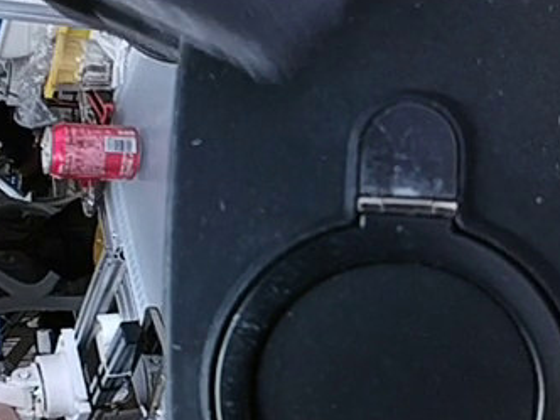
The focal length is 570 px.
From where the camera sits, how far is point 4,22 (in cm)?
79.6

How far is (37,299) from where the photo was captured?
1.840m

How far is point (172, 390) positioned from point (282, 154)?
40mm

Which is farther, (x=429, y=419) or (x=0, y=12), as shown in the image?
(x=0, y=12)

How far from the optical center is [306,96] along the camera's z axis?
0.082 meters

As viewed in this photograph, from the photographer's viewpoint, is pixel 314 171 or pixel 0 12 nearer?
pixel 314 171

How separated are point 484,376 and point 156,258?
0.583 m

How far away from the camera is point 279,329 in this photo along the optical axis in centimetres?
8.2

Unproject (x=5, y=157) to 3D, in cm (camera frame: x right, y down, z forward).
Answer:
(-175.7, -32.7, 337.5)

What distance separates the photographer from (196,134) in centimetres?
8.5

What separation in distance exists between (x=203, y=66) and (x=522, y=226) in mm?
53

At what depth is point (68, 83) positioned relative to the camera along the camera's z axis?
86.5 cm

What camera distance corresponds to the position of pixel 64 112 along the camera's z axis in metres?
0.924

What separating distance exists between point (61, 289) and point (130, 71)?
1.362 meters

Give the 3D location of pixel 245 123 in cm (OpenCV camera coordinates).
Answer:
(-0.5, -1.3, 8.4)

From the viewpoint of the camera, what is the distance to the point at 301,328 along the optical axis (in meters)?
0.081

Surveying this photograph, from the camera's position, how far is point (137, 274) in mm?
695

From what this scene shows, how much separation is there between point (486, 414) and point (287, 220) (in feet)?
0.133

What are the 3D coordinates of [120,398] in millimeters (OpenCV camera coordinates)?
(-254, 287, 836)

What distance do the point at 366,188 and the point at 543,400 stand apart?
0.041m

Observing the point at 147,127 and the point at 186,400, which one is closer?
the point at 186,400
